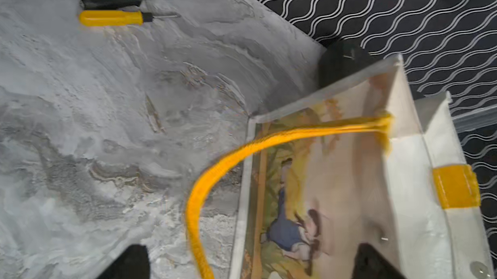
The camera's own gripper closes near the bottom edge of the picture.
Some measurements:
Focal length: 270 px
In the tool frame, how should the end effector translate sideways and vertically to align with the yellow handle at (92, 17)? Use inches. left 7.8 in and up 1.2 in
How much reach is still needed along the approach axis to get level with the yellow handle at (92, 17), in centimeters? 28.6 cm
